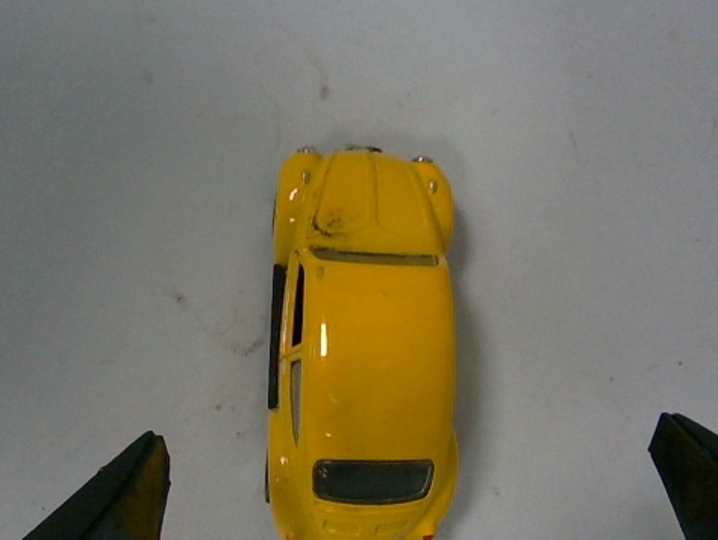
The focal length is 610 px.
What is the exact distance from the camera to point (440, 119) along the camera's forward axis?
196mm

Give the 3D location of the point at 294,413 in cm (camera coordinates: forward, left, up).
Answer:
(13.0, 1.4, -3.1)

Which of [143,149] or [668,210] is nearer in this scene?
[143,149]

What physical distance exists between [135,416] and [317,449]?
0.059m

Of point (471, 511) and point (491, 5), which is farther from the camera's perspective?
point (491, 5)

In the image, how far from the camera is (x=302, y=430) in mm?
125

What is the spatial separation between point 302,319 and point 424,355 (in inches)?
1.09

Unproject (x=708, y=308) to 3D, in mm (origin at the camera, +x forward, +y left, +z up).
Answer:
(200, -114, -13)

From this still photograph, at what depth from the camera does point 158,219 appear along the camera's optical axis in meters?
0.169

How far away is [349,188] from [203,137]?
5.9 cm

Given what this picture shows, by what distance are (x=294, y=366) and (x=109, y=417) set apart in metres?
0.058

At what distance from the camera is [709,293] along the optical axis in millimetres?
202

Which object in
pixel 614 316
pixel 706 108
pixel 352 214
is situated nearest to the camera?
pixel 352 214

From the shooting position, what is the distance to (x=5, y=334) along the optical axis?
153mm

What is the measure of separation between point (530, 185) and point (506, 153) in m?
0.013

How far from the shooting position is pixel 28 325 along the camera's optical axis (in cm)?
15.5

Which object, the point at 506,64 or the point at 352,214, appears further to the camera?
the point at 506,64

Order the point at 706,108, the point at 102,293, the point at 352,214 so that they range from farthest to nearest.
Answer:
the point at 706,108
the point at 102,293
the point at 352,214

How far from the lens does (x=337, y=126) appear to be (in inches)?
7.33

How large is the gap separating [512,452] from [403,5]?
0.481 feet

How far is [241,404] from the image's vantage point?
16.1 centimetres

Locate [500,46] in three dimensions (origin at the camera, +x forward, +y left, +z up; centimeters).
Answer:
(20.9, -4.8, 7.5)

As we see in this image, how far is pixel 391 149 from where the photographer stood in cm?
18.9
